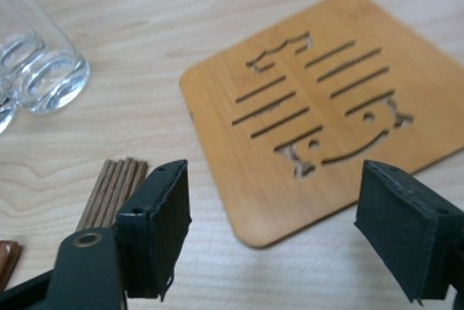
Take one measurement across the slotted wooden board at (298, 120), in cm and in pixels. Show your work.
Physical size ≈ 14.0 cm
Edge pixels: (210, 165), (438, 51)
Apparent size = √((438 - 210)² + (165 - 51)²) = 255 px
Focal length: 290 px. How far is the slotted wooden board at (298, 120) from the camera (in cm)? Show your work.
Depth = focal length × physical size / apparent size = 290 × 14.0 / 255 = 15.9 cm
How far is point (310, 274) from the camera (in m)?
0.121
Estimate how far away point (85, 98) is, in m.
0.233
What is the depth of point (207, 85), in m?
0.197
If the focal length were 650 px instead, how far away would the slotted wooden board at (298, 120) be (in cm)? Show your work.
Depth = focal length × physical size / apparent size = 650 × 14.0 / 255 = 35.7 cm
